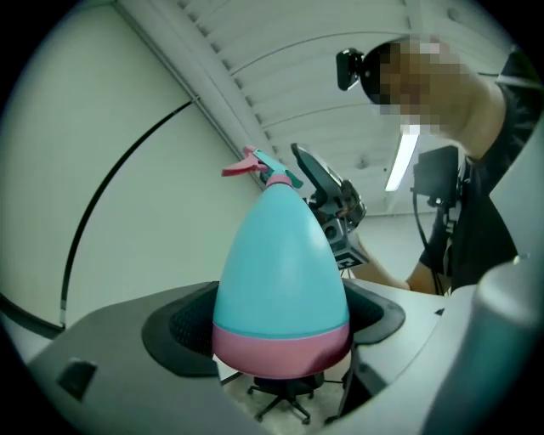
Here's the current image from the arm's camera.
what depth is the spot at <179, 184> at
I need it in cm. 86.7 centimeters from the camera.
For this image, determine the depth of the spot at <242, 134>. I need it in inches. Approximately 49.4 inches.
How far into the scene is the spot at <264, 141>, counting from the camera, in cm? It's roughly 154.2 centimeters from the lens.
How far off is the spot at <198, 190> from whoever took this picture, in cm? Its depth is about 102.3 centimeters.
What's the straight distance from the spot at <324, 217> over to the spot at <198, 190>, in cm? Close to 114.9 centimeters.
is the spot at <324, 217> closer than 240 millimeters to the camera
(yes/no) yes
